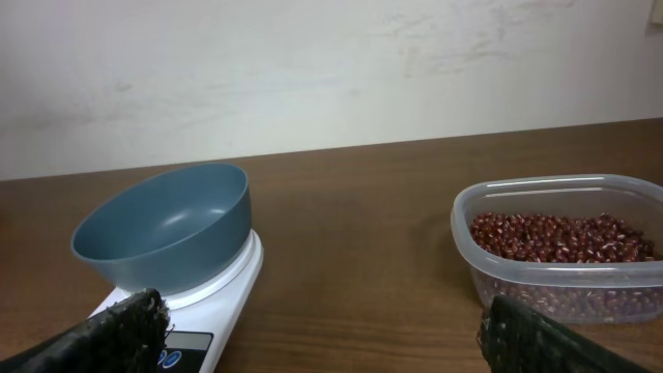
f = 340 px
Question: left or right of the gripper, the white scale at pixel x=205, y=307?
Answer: left

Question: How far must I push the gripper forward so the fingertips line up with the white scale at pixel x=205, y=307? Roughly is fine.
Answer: 0.16 m

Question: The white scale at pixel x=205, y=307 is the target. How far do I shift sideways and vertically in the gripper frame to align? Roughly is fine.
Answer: left 0.11 m, down 0.16 m

